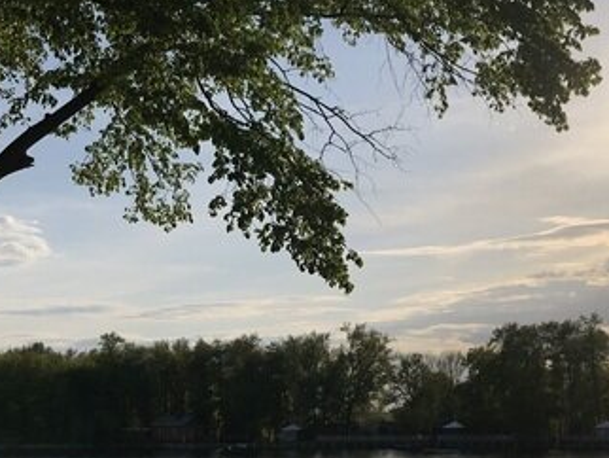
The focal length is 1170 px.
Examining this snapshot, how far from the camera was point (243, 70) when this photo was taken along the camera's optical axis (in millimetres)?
11614

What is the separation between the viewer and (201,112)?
12.6 meters

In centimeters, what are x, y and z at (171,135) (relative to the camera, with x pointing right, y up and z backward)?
(-166, 116, -1479)

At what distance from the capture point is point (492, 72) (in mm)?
12157

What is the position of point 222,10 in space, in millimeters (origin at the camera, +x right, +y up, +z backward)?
(-752, 2002, -10928)

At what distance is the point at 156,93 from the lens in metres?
12.4

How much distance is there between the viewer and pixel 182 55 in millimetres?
11590

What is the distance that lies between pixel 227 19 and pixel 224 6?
0.42 meters

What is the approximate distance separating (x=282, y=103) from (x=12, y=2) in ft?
10.7

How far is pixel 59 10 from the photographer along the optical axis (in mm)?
11176

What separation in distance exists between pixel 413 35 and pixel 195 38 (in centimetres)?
237

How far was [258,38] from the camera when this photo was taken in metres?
13.2

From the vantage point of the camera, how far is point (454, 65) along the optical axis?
41.1ft

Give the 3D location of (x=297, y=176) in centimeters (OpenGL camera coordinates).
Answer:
(-7, 54, -1242)

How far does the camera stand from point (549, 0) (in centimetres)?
1090
